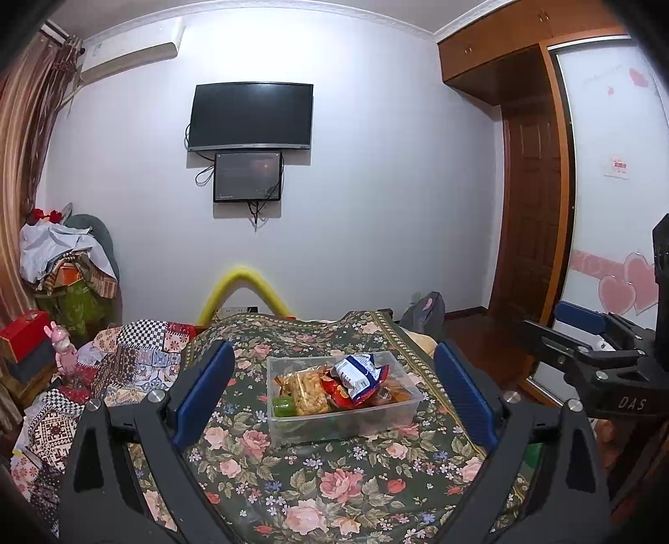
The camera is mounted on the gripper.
estimated 3D distance, the point at (419, 344) to the floral bedspread at (334, 482):
1.5 feet.
yellow snack pack (x, y):
(309, 391)
pixel of the TV:
(250, 114)
